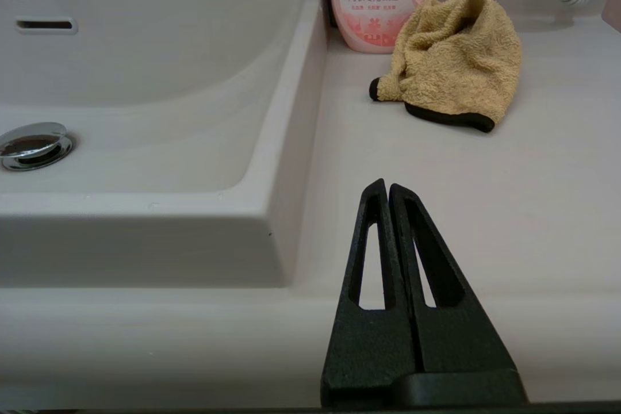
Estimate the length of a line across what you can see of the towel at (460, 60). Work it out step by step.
Physical size ≈ 12.2 cm
Endpoints: (398, 36), (517, 82)
Apparent size = √((517 - 398)² + (82 - 36)²) = 128 px
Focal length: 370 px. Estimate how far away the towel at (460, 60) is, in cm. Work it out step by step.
Depth = focal length · physical size / apparent size = 370 · 12.2 / 128 = 35.3 cm
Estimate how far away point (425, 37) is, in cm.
33.8
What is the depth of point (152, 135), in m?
0.393
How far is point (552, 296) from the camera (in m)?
0.199
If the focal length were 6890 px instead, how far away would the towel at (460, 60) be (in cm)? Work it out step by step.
Depth = focal length · physical size / apparent size = 6890 · 12.2 / 128 = 656.7 cm
